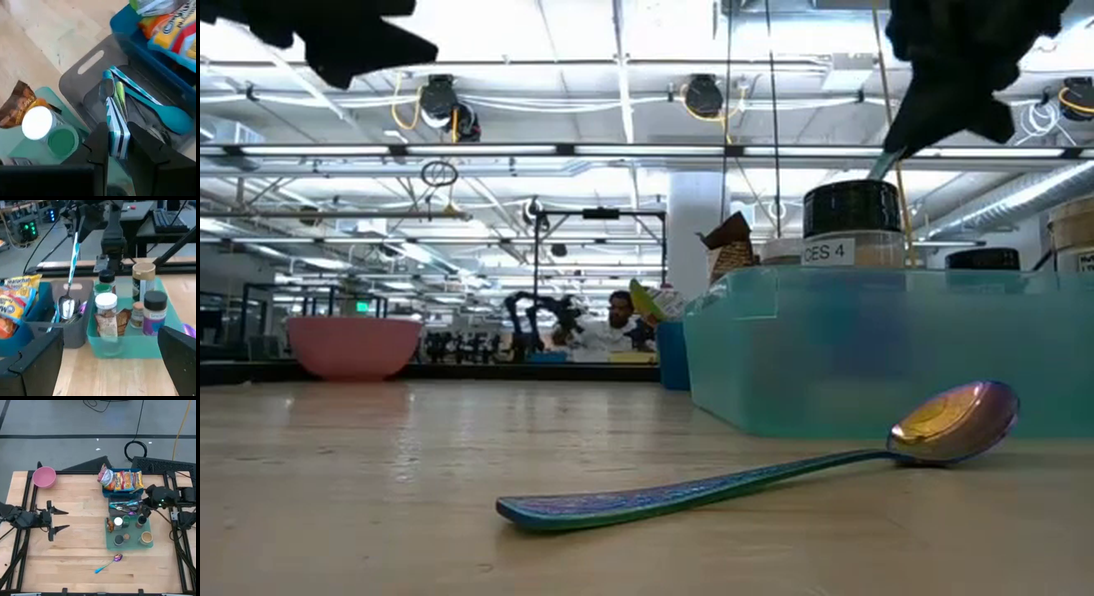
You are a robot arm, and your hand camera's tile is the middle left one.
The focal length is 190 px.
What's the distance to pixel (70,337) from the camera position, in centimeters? around 39.5 cm
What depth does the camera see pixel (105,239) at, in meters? around 0.659 m
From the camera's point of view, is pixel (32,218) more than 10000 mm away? no
